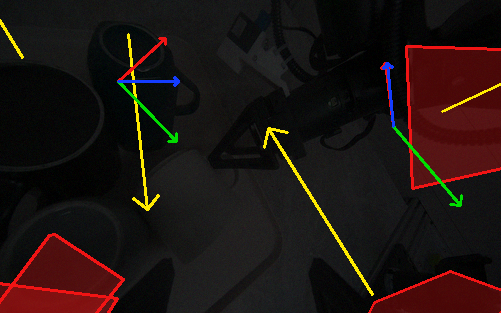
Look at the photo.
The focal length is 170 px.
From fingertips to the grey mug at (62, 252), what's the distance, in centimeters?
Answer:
Estimated at 9.9 centimetres.
